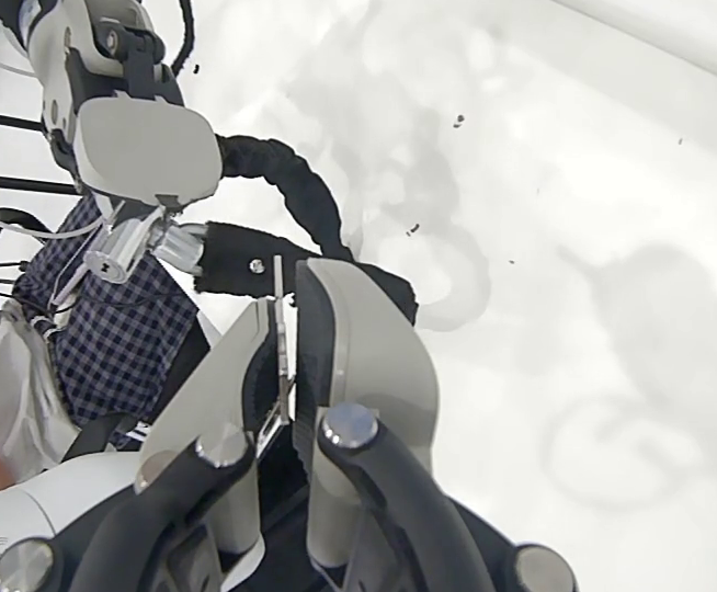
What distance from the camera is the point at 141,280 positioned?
2.455 feet

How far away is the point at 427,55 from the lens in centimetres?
38.9

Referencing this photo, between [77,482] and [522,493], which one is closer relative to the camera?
[522,493]

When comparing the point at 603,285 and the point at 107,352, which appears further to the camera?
the point at 107,352

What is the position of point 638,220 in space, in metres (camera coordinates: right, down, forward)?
(0.159, -0.042, 0.315)

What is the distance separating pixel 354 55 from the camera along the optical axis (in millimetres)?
427

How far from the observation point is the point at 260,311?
0.392ft

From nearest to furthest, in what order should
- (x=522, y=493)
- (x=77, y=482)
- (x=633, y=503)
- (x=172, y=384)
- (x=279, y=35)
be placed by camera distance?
(x=633, y=503) < (x=522, y=493) < (x=77, y=482) < (x=279, y=35) < (x=172, y=384)

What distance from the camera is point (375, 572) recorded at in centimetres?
7.9

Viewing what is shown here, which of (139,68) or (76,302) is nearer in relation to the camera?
(139,68)

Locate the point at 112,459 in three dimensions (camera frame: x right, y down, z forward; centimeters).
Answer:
(-22.9, 15.3, 45.9)

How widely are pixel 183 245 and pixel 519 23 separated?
0.274 meters

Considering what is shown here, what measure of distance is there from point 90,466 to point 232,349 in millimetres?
423

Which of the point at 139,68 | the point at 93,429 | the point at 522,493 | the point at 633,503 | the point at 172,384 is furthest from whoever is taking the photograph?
the point at 172,384

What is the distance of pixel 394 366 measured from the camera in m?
0.092

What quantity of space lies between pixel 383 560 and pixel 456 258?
1.055ft

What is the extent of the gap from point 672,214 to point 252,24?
401mm

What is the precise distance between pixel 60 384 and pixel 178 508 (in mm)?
841

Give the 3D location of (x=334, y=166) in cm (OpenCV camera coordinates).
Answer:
(-2.3, -10.8, 44.4)

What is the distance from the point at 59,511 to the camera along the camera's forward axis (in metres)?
0.390

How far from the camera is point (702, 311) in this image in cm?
29.8

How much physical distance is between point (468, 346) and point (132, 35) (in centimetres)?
28.3

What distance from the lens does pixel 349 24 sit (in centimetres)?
42.8
